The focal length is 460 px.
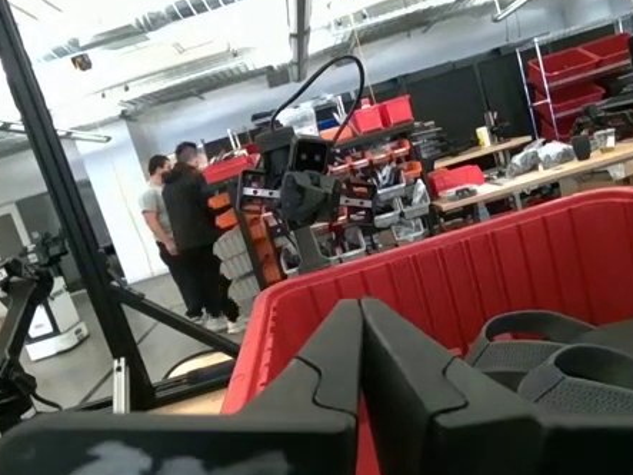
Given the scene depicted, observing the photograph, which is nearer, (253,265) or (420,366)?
(420,366)

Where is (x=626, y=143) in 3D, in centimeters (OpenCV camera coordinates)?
(167.5, -50.6, 247.3)

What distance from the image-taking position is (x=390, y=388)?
7.6cm

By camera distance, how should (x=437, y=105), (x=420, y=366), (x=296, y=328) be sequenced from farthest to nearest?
(x=437, y=105) → (x=296, y=328) → (x=420, y=366)

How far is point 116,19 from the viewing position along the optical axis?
3.653 meters

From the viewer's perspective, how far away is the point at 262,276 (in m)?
2.790

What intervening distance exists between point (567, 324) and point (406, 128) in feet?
6.515

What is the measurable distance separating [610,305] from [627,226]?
9.1 cm

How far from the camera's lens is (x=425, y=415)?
0.197ft

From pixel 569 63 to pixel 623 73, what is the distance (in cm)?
47.6

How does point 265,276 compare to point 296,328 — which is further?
point 265,276

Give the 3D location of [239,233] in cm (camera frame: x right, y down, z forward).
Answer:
(-48.7, -2.3, 290.0)

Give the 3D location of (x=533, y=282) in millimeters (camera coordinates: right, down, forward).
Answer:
(250, 52, 529)

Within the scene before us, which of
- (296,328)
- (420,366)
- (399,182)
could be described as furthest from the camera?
(399,182)

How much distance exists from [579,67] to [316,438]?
17.158 ft

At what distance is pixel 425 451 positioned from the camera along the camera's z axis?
61 millimetres

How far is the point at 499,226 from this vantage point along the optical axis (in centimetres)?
52.8

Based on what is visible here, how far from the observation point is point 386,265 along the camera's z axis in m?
0.535

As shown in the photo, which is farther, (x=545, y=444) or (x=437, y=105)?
(x=437, y=105)

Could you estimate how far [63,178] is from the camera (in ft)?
2.490

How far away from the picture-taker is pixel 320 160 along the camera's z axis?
62.3 centimetres

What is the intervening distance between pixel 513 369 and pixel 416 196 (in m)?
2.028

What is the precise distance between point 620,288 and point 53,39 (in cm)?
427.2
